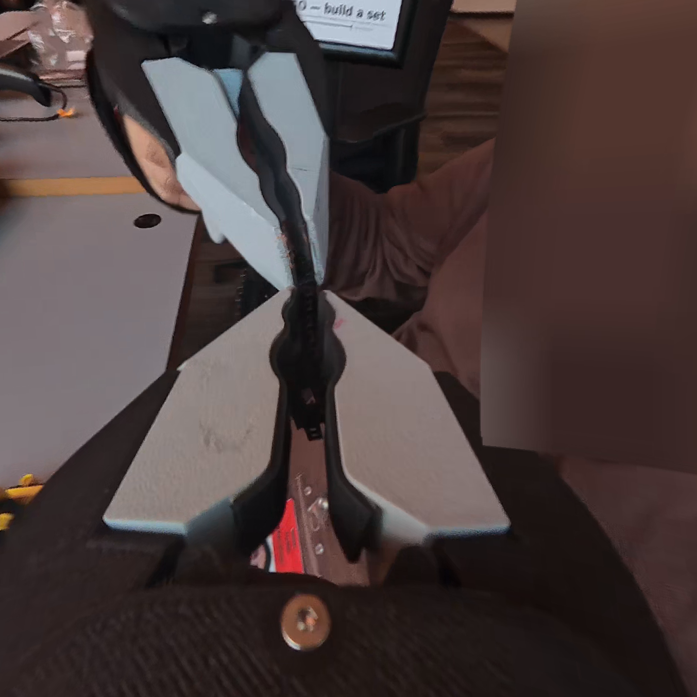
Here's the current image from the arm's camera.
How far does the spot at (x=471, y=71) lie from the point of view of this shot? 3.539 m
Where along the depth axis is the spot at (x=35, y=332), counting from the camera? 0.371 m
Measured from the camera, is the spot at (x=397, y=83) farther than the spot at (x=665, y=524)? yes
Estimate the distance from the camera to the spot at (x=143, y=172). 0.213 m
